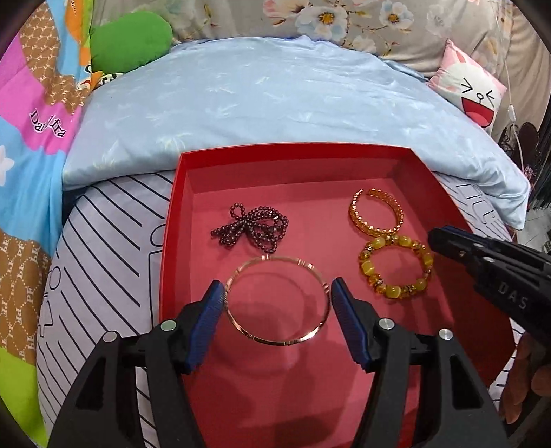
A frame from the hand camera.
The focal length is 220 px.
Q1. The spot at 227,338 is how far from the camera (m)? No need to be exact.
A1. Estimated at 0.13 meters.

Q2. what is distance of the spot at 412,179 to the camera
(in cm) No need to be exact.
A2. Roughly 20 centimeters.

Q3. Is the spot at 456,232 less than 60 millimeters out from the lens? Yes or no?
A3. no

